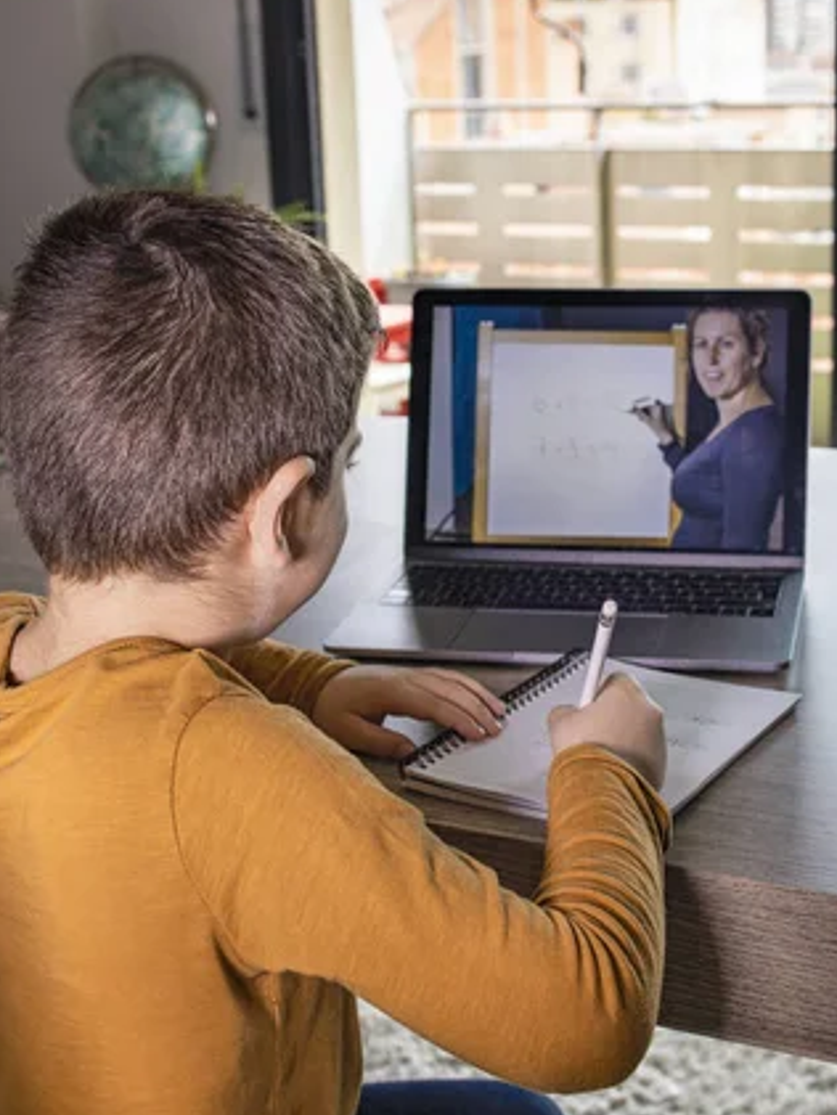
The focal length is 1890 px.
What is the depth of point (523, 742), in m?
1.242
